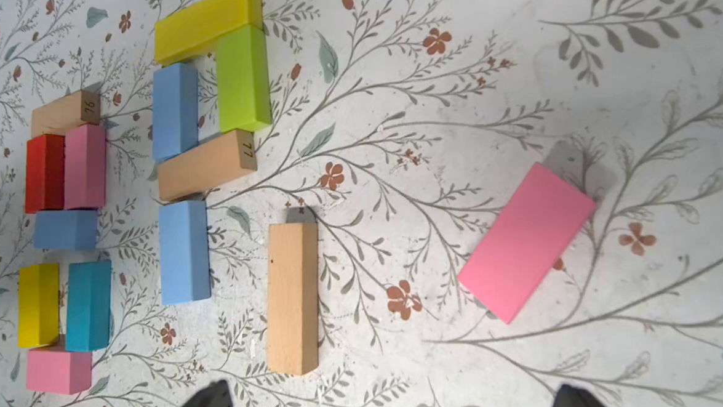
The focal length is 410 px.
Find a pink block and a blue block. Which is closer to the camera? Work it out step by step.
Pink block: at (547, 210), depth ≈ 17.3 cm
Blue block: at (183, 216), depth ≈ 26.9 cm
Comparison: 17.3 < 26.9
Closer to the camera: pink block
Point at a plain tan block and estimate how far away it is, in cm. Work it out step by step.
Position in the image: (293, 236)
Endpoints: (268, 299), (317, 299)
Size in the image = 317 - 268 = 49 px
Real size ≈ 2.7 cm
Distance from the camera = focal length × real size / size in the image = 410 × 2.7 / 49 = 22.6 cm
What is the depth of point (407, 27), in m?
0.227
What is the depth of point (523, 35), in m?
0.199
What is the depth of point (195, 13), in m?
0.283
